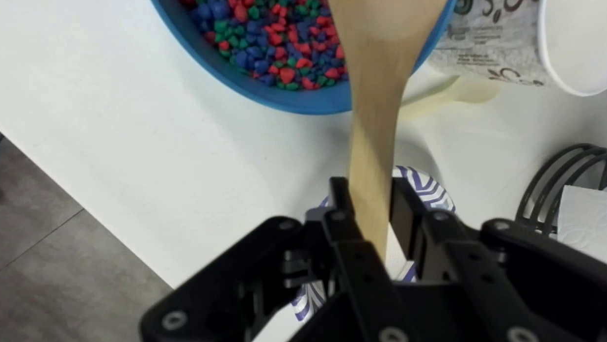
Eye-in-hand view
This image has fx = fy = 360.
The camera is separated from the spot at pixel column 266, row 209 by 26.7 centimeters.
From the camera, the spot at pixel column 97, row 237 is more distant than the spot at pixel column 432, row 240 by 92.2 centimeters.
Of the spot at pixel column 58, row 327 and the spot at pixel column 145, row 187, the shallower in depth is the spot at pixel column 145, row 187.
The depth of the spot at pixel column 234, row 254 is 10.5 centimeters.
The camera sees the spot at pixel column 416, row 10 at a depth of 14.2 centimeters.
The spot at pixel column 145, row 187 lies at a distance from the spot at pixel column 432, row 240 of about 18.2 centimeters.
